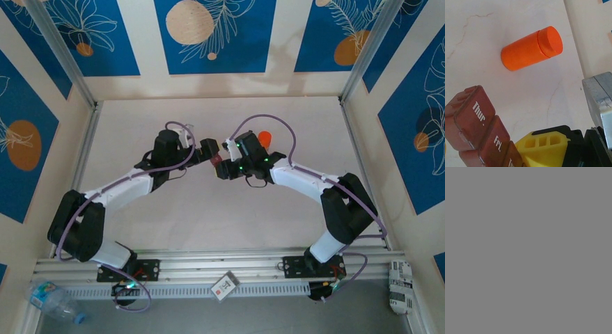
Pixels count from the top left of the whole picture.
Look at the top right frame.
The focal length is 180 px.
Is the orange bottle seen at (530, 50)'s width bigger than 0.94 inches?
Yes
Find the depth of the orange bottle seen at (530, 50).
Roughly 12.0 inches
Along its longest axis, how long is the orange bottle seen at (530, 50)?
Roughly 4.7 inches
